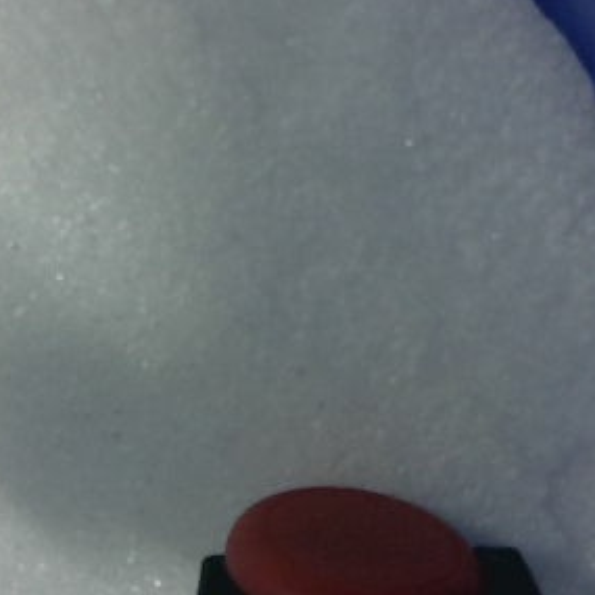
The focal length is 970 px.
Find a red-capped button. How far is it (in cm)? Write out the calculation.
Position in the image: (349, 564)
Edge pixels: (229, 542), (478, 586)
Apparent size = √((478 − 229)² + (586 − 542)²) = 253 px
Actual size ≈ 3.7 cm
Distance = focal length × actual size / apparent size = 970 × 3.7 / 253 = 14.2 cm
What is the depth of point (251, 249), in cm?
15.6
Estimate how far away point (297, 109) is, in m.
0.153
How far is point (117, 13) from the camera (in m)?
0.152
